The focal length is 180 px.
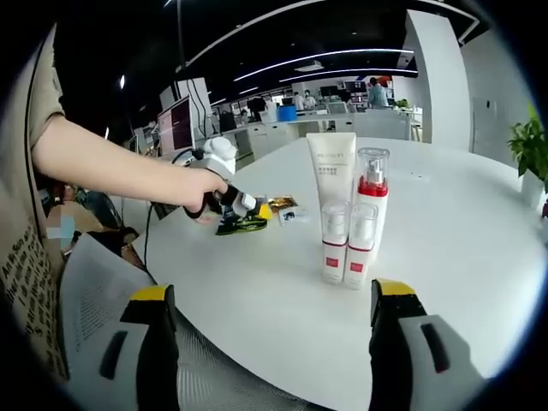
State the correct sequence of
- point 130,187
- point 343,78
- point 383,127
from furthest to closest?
point 343,78 > point 383,127 > point 130,187

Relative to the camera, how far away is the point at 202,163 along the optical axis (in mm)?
286

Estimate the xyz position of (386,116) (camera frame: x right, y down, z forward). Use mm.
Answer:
(758, -585, 922)

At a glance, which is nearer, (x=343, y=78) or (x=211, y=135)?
(x=211, y=135)

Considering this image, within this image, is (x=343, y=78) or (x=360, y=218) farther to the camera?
(x=343, y=78)

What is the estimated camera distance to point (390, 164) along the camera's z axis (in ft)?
1.75

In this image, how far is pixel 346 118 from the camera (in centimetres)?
204.4

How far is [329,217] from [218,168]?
0.20 meters

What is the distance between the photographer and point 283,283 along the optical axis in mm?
243

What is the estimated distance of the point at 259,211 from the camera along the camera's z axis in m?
0.35

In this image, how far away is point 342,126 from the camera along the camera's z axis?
205.8 centimetres

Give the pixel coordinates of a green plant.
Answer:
[531, 150]

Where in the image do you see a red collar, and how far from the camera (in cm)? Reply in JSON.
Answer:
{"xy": [372, 187], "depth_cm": 18.2}

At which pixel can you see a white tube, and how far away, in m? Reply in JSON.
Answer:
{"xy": [335, 205], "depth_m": 0.181}

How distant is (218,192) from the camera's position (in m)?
0.31

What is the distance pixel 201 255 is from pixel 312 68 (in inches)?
221.26

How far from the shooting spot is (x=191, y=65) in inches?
110.22

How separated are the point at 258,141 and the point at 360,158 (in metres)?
2.98

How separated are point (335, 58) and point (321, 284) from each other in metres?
5.70

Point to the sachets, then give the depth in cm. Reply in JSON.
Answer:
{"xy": [244, 224], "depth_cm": 38.8}

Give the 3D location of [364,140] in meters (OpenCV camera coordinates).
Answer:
(0.514, -0.359, 0.877)
